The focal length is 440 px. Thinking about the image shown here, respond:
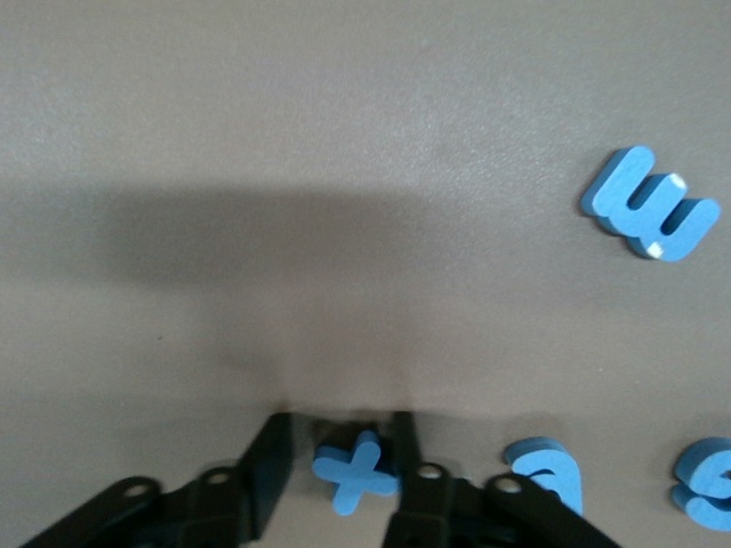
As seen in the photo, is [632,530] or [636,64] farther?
[632,530]

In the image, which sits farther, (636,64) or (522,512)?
(636,64)

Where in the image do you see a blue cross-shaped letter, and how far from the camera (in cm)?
[360, 472], 14.8 cm

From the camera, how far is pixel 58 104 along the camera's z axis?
13.3 cm

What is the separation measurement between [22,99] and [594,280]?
188 millimetres

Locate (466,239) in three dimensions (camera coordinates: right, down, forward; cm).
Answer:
(3.2, -1.2, 14.2)

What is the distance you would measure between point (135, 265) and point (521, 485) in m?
0.13

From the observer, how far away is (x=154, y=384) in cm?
14.9

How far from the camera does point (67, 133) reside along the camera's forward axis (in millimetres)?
134

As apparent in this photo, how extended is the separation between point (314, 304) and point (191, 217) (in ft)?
0.16

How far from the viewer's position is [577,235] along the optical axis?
0.14 metres

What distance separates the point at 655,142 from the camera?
0.14 m

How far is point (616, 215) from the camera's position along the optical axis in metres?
0.14

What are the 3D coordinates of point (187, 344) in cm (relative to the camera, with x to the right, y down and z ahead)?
(-6.0, 2.3, 14.7)

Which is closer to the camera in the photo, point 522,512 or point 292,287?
point 522,512

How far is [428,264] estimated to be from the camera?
0.471 ft

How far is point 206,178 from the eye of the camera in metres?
0.14

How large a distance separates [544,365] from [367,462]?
0.07 metres
